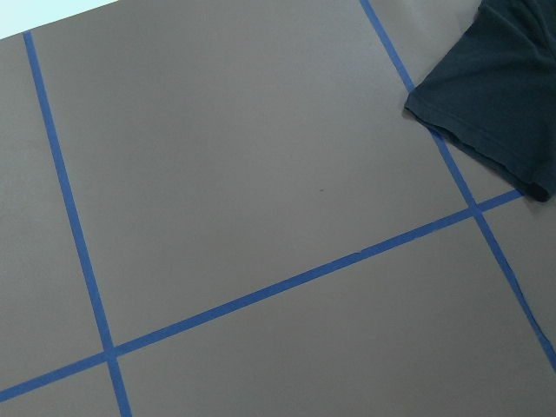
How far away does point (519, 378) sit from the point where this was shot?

It's 387mm away.

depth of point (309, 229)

About 425mm.

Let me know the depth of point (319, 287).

Maybe 410mm.

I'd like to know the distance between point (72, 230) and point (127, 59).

My estimate is 210mm.

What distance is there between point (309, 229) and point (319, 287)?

About 61mm, straight-line.

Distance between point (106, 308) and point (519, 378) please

~410mm

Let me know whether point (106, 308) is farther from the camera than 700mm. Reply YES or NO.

NO

